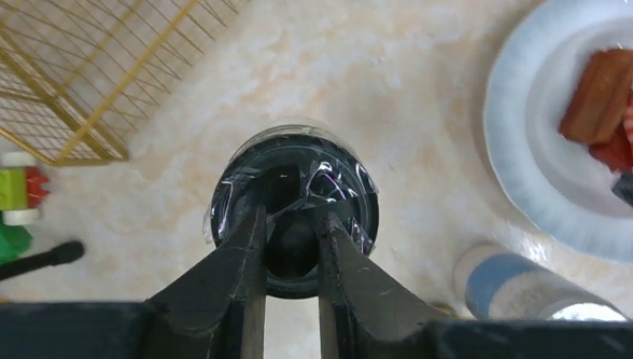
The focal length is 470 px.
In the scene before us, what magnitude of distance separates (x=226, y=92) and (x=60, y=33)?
158mm

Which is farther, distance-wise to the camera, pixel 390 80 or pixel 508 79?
pixel 390 80

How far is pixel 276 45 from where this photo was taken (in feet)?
1.267

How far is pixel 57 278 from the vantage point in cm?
40.3

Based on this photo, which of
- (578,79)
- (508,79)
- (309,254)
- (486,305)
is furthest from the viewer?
(578,79)

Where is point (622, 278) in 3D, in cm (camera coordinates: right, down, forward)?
(24.5, 7.9, 38.7)

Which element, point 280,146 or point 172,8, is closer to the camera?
point 280,146

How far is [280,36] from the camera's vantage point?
38.6 centimetres

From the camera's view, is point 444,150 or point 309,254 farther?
point 444,150

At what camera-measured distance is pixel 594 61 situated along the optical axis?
35.4cm

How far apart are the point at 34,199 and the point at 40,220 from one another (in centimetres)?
2.6

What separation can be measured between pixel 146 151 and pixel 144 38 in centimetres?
9.8

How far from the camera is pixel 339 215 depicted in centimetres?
17.0

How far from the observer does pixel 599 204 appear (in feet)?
1.181

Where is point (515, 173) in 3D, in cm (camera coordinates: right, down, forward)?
(14.5, -0.5, 34.8)

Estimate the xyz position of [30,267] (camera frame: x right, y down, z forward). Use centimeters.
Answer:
(-22.5, 7.0, 35.4)

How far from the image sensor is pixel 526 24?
0.340m

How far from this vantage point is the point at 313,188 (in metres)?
0.166

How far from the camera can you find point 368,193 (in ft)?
0.571

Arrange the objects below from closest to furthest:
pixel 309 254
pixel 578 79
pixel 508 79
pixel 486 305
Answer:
pixel 309 254 → pixel 486 305 → pixel 508 79 → pixel 578 79

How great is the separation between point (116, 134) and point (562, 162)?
14.46 inches

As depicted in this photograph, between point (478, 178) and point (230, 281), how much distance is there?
0.333m

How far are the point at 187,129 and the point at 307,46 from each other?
0.405ft
